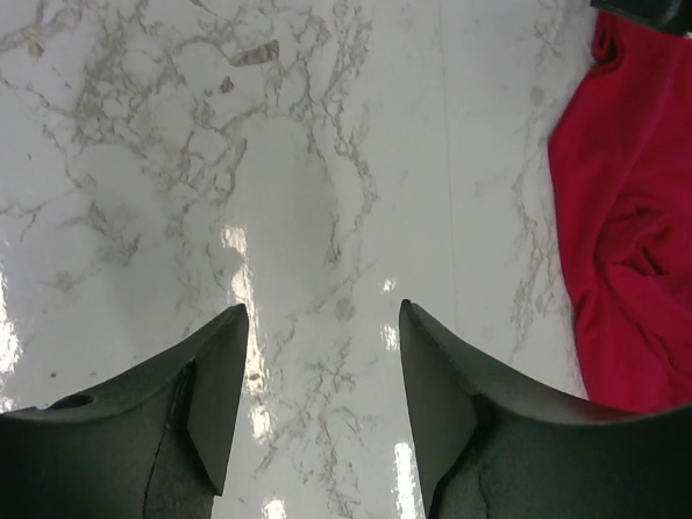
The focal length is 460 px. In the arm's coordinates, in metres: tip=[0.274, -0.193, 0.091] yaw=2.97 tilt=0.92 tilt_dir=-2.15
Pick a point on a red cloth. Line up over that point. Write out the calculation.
Red cloth: at (620, 143)
Where the gripper would land: (245, 288)
Offset right in the picture ≈ 0.255 m
Offset up in the picture ≈ 0.087 m
Picture right, in the arm's axes = (cos(yaw), sin(yaw)) = (cos(2.97), sin(2.97)) = (-0.985, 0.171)
Picture up, in the arm's axes = (-sin(yaw), cos(yaw)) = (-0.171, -0.985)
Move = offset right × picture right + offset up × picture up = 0.255 × (-0.985, 0.171) + 0.087 × (-0.171, -0.985) = (-0.266, -0.042) m
New position = tip + move = (0.274, -0.193) + (-0.266, -0.042) = (0.008, -0.235) m
Length of the move = √((-0.266)² + (-0.042)²) = 0.269 m
Lined up already (within 0.02 m)? 0.269 ≥ 0.02, so no
